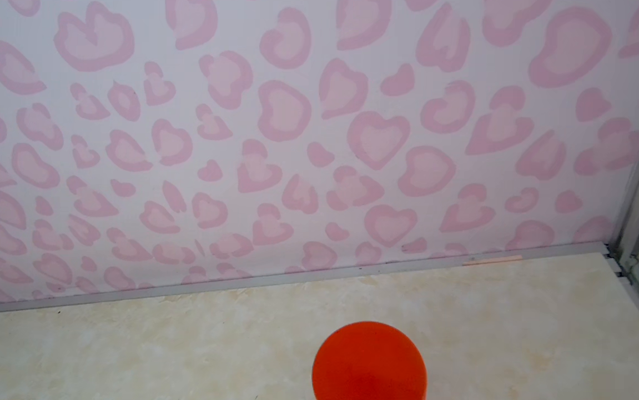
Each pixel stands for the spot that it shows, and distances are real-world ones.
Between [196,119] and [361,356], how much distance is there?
33.5 centimetres

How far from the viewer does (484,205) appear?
519 mm

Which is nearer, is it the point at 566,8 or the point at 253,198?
the point at 566,8

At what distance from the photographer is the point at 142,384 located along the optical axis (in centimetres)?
48.9

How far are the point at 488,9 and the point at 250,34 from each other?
0.24 metres

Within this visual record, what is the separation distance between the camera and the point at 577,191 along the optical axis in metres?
0.50

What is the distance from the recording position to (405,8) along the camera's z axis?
15.50 inches

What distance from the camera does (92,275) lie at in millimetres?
652

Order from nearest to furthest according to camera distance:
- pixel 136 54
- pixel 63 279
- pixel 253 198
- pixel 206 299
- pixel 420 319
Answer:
pixel 136 54, pixel 420 319, pixel 253 198, pixel 206 299, pixel 63 279

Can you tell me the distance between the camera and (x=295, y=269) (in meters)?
0.61

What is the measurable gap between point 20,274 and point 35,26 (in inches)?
18.76

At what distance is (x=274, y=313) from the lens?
53.5cm

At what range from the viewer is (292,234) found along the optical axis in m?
0.57

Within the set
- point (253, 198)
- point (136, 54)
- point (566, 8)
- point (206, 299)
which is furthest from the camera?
point (206, 299)

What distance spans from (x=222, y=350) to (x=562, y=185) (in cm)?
48.8

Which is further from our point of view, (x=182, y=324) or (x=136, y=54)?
(x=182, y=324)

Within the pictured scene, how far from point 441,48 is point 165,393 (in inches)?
20.31

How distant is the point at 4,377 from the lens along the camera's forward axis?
54.7 cm

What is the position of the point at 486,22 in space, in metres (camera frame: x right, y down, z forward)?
(0.162, -0.162, 0.398)

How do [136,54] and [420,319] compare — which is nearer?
[136,54]

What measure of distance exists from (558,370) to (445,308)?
128 mm

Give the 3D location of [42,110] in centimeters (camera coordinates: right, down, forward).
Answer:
(-37.1, -11.0, 47.6)

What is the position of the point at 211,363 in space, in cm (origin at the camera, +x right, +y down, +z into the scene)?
(-15.2, 21.4, 49.3)
